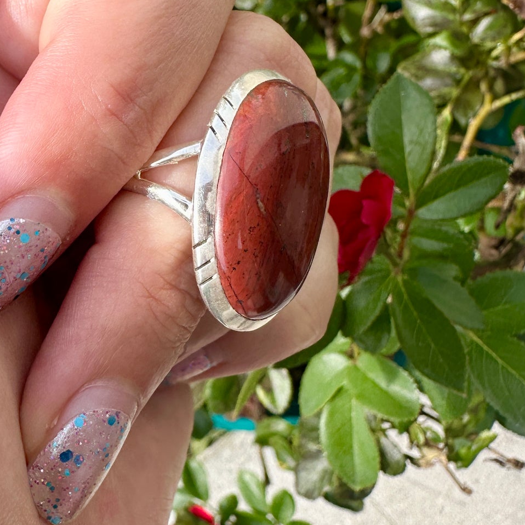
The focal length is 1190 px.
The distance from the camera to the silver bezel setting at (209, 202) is 13.9 cm.
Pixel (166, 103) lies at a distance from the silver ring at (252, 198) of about 2.1 cm.
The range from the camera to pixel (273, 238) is 14.2 cm.
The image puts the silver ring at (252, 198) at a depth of 13.9 cm.
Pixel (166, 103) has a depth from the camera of 15.3 cm.
